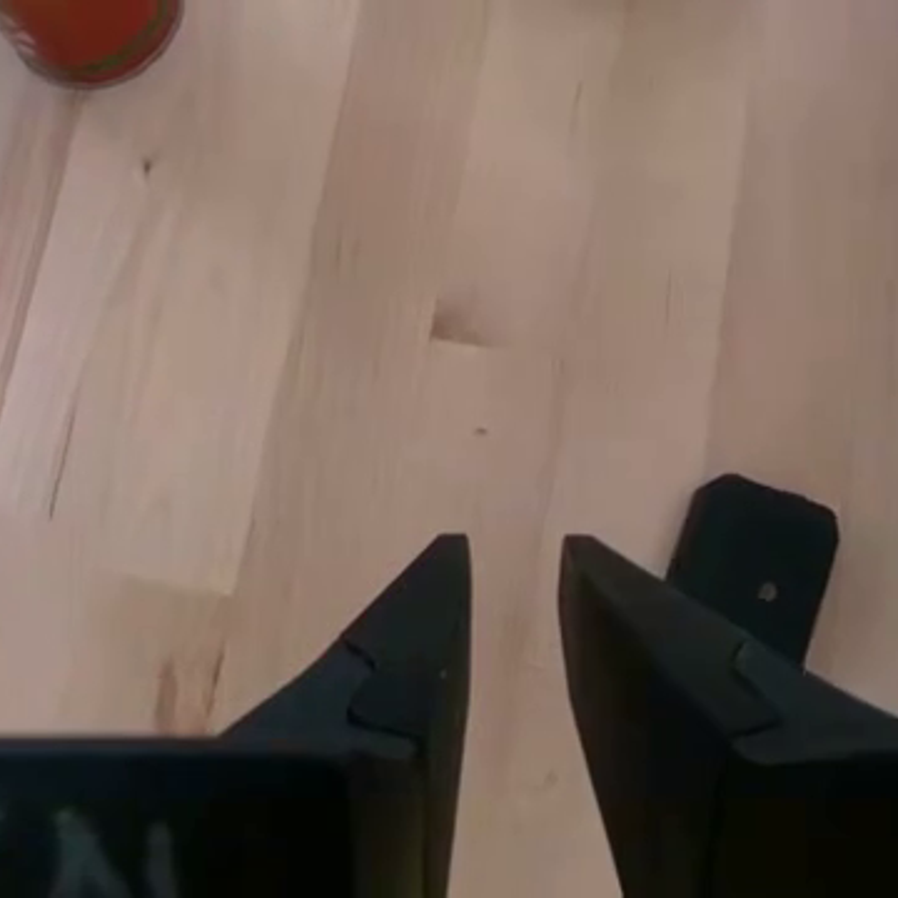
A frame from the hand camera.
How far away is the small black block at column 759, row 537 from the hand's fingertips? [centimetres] 15.2 centimetres.
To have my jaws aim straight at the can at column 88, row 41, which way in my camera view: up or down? Up.
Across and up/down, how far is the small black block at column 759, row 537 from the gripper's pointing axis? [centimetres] Right by 8.3 centimetres, down by 5.2 centimetres.
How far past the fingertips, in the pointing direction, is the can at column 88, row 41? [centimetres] 21.1 centimetres.
